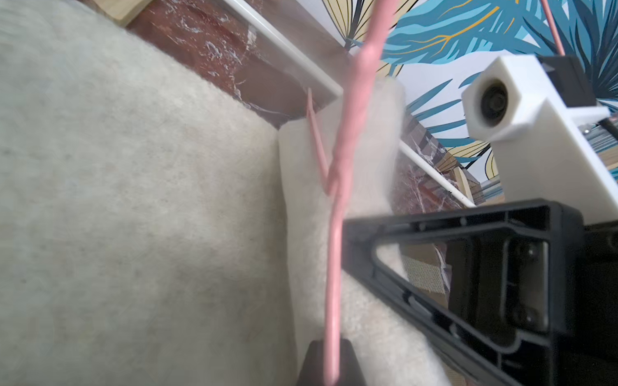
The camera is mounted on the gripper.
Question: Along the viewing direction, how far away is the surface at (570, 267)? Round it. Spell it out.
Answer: four inches

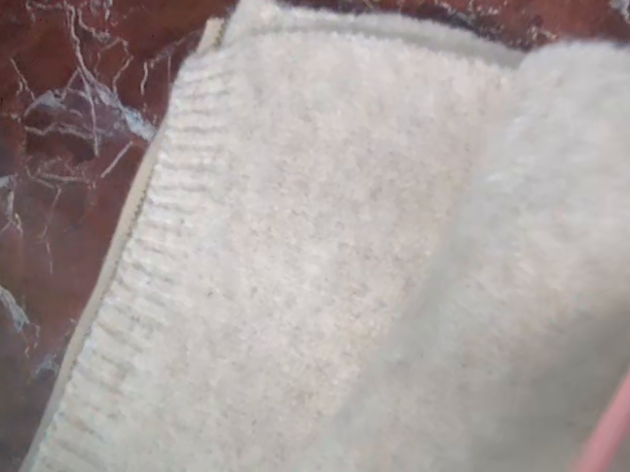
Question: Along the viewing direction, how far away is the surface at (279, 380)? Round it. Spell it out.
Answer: eight inches

